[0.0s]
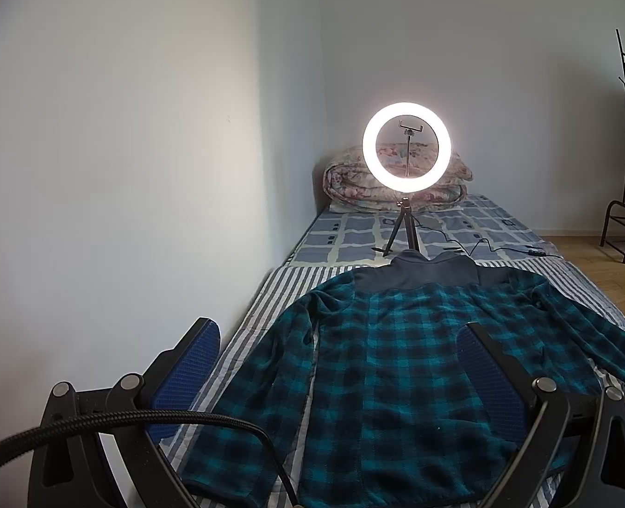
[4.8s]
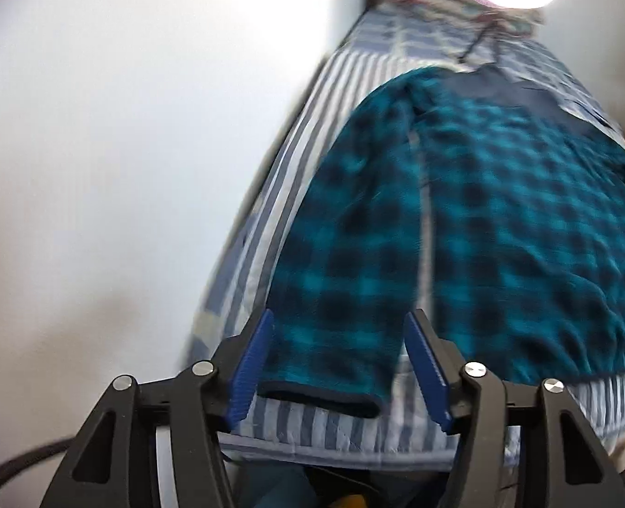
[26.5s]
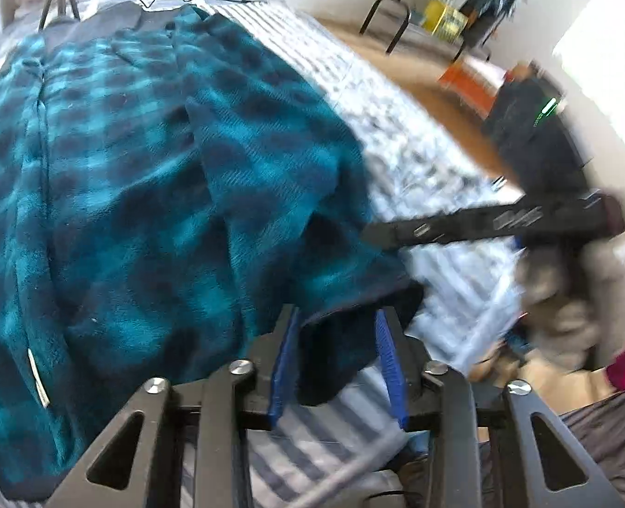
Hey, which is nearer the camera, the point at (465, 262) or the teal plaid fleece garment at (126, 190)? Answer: the teal plaid fleece garment at (126, 190)
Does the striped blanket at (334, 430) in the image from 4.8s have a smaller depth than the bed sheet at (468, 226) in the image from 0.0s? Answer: yes
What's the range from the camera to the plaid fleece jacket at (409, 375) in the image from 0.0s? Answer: 17.2 inches
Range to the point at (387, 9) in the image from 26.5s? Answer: 55.5 inches
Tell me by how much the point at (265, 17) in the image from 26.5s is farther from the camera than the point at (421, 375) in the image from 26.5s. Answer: 15.4 inches
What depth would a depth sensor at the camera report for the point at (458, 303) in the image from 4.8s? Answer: 10.2 inches
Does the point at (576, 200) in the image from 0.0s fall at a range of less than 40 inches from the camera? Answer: no
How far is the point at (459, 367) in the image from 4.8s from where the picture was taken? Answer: 2.9 inches
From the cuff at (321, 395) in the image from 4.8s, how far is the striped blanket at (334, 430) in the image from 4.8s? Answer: 1.5 inches
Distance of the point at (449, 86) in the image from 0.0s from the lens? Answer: 57.7 inches
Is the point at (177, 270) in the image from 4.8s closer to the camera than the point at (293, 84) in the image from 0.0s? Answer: yes
